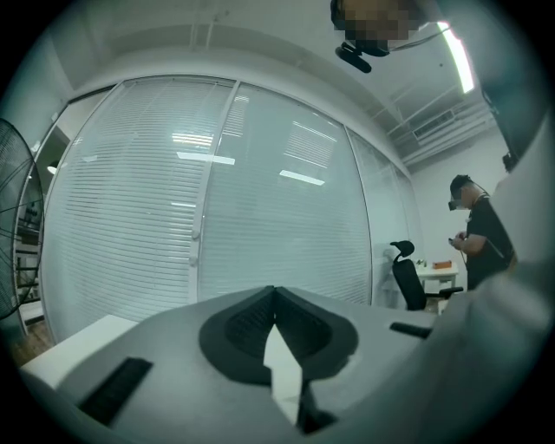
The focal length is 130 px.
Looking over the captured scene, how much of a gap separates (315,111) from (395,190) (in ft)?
4.719

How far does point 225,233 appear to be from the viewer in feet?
1.642

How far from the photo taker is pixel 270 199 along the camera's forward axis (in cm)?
61.0

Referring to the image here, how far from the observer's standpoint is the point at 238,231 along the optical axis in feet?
1.717

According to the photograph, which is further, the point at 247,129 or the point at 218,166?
the point at 247,129

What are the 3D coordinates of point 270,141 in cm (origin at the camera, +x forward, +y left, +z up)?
(68.4, 4.1, 46.0)

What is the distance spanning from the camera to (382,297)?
0.848 meters

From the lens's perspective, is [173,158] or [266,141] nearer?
[173,158]

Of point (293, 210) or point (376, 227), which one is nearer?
point (293, 210)

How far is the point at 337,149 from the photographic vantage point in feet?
3.070

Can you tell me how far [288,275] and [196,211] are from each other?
477 millimetres

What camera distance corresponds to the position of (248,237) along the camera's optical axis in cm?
53.5

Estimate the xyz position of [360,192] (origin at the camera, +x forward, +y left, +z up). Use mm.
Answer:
(927, -652, 234)

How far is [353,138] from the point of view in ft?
3.741

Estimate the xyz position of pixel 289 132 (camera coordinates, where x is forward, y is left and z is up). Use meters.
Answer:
(0.762, -0.073, 0.589)

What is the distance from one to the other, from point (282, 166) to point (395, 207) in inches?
58.12

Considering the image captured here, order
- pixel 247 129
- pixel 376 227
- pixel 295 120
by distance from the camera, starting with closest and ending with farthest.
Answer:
pixel 247 129, pixel 295 120, pixel 376 227

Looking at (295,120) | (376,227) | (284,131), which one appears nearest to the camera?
(284,131)

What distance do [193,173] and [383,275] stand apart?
1.489 metres

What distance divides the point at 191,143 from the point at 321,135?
0.901 m

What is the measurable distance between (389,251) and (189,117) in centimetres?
182.9

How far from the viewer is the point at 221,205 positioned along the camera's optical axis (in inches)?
20.32

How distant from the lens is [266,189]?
2.004 feet
